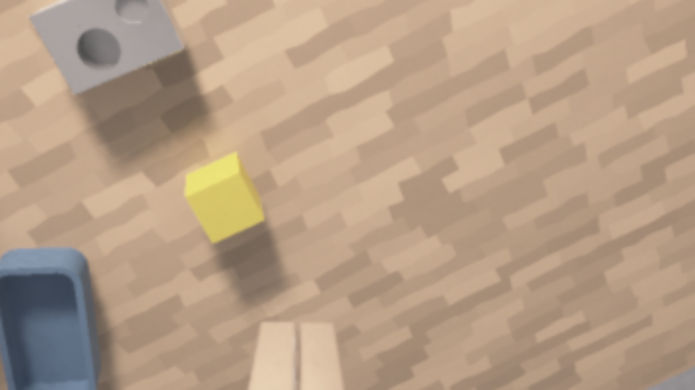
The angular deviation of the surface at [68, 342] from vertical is 90 degrees.
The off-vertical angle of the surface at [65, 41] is 90 degrees.
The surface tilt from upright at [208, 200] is 89 degrees.
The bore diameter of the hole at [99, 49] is 1 inch.
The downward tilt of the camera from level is 63 degrees.
